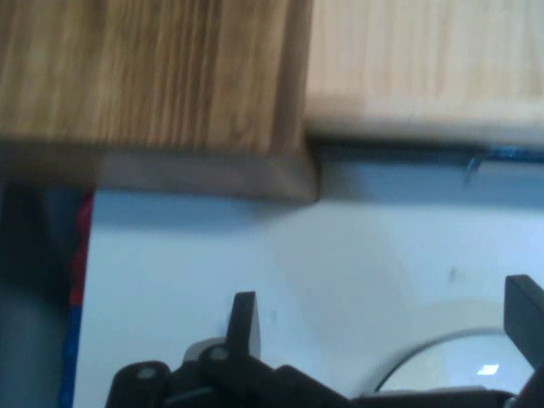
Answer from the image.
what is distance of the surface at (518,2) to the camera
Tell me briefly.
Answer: The distance between the lens and the surface at (518,2) is 40.3 centimetres.
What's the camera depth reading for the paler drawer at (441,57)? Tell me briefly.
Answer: Looking through the camera, the paler drawer at (441,57) is about 40.2 centimetres away.
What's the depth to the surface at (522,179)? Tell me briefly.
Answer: Along the camera's viewing axis, the surface at (522,179) is 39.8 centimetres out.
